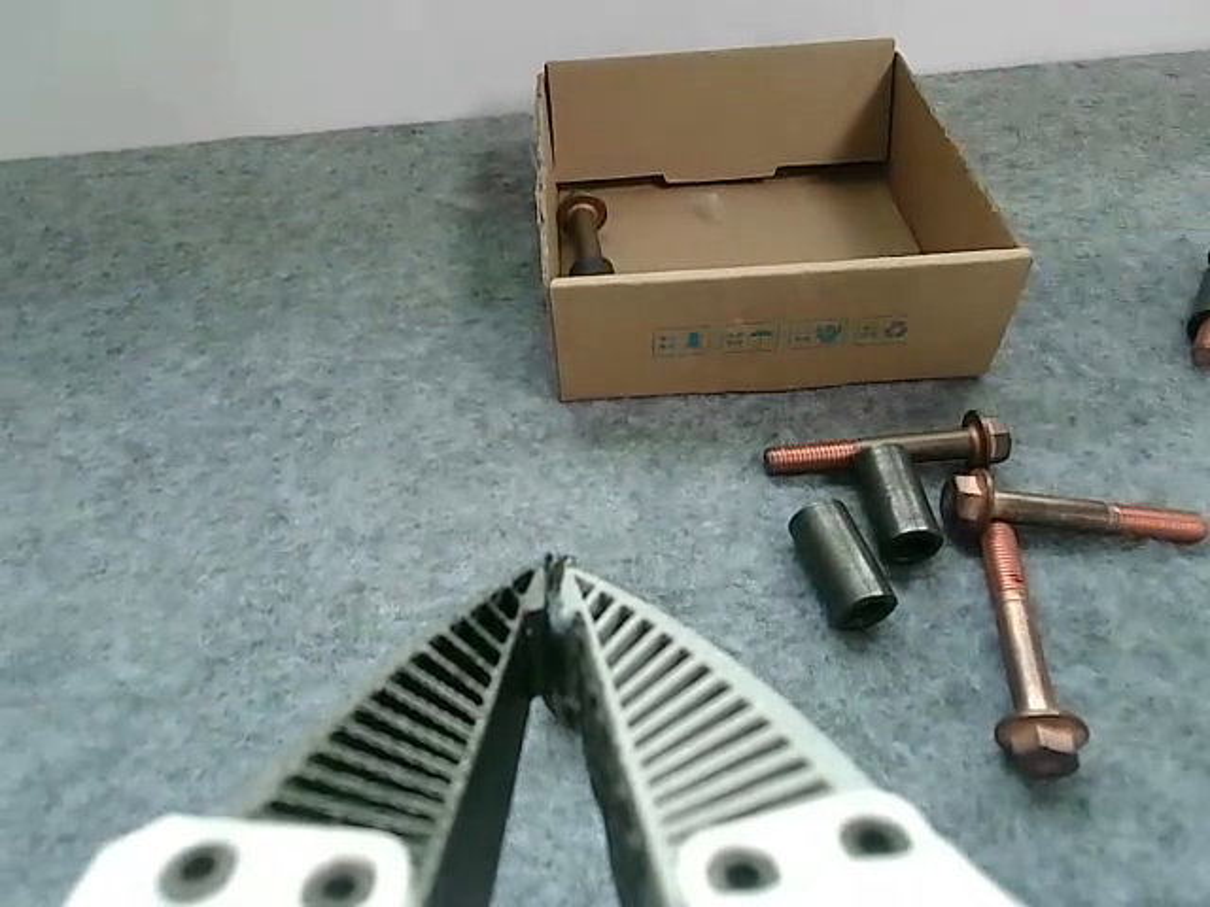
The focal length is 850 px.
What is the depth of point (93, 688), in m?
0.23
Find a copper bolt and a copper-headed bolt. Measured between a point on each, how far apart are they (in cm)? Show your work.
Copper bolt: pixel (1040, 735), depth ≈ 20.2 cm
Copper-headed bolt: pixel (972, 501), depth ≈ 24.9 cm
Gap in the image plane ≈ 5.3 cm
Depth gap = 24.9 − 20.2 = 4.7 cm
Straight-line distance = √(gap in the image plane² + depth gap²) = √(5.3² + 4.7²) = 7.1 cm
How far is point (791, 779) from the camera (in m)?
0.08
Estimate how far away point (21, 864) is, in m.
0.20
